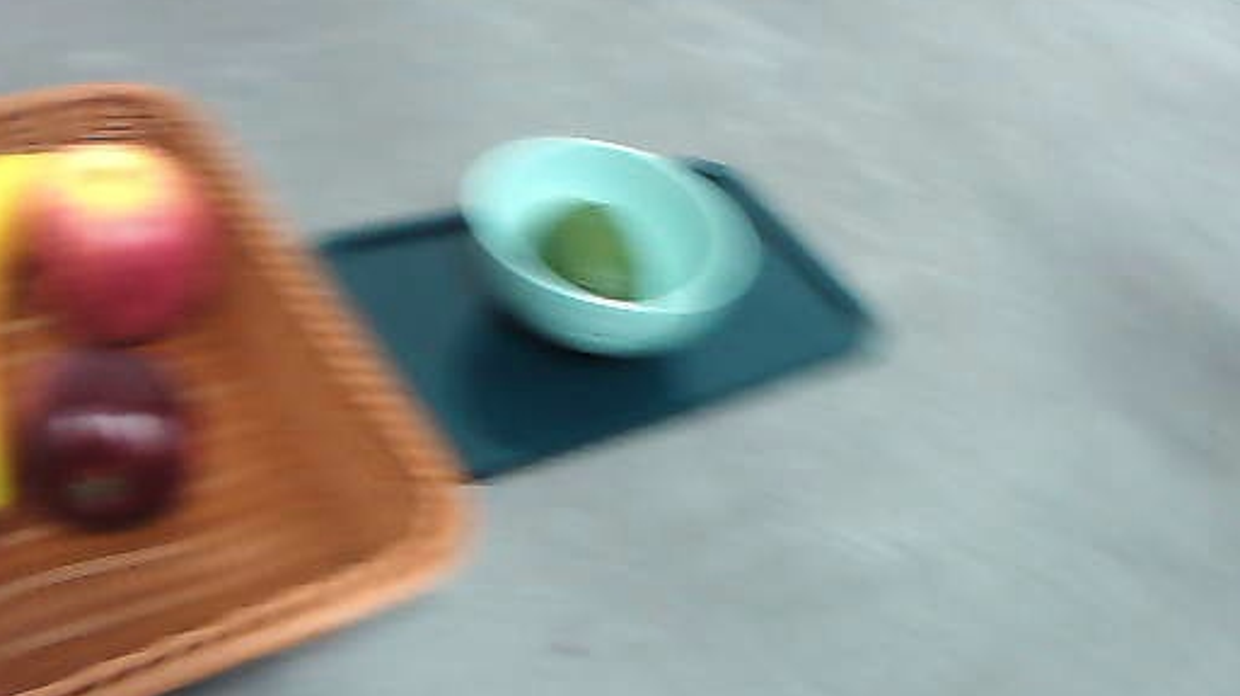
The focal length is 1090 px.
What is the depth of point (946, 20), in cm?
82.8
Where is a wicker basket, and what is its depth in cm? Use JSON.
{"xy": [317, 513], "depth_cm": 42.6}
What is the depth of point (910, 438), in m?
0.53
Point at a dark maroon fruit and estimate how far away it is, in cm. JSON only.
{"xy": [102, 433], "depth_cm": 37.0}
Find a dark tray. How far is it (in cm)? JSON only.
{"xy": [516, 397], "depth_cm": 49.8}
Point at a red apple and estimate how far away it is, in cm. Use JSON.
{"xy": [124, 228], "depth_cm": 42.1}
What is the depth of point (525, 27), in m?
0.71
